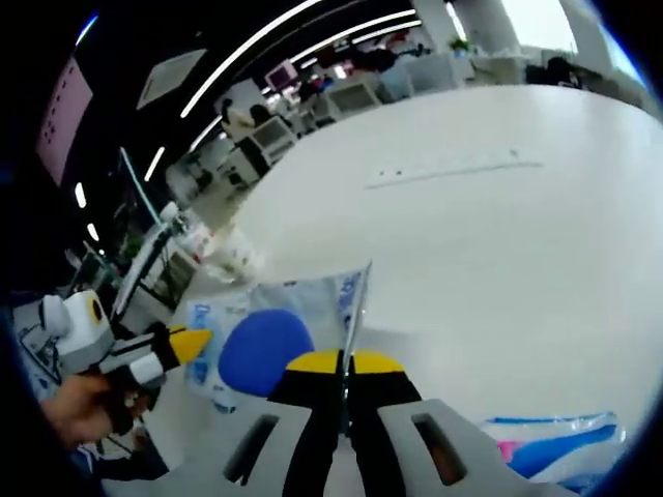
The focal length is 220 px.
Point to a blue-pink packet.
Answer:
[560,440]

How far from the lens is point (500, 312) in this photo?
0.139m

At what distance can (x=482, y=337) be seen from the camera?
0.136 metres

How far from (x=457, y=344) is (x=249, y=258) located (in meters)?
0.293

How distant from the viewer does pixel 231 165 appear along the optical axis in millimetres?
3708

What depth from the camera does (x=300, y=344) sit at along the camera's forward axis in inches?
5.15

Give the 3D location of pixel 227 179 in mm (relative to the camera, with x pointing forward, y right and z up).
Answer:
(4049, -2437, 1554)

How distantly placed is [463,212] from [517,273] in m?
0.099

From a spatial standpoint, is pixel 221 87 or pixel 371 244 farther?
pixel 221 87

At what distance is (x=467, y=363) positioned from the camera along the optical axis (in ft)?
0.425

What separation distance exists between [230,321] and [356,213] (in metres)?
0.219

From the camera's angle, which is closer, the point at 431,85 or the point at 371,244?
the point at 371,244

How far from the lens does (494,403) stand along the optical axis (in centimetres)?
9.8

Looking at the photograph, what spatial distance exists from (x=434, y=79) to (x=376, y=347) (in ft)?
6.283

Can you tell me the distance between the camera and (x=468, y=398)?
0.366 ft

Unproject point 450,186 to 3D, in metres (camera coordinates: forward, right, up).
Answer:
(0.260, 0.145, 0.088)

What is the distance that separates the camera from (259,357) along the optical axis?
13.5 centimetres

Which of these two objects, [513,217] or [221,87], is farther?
[221,87]
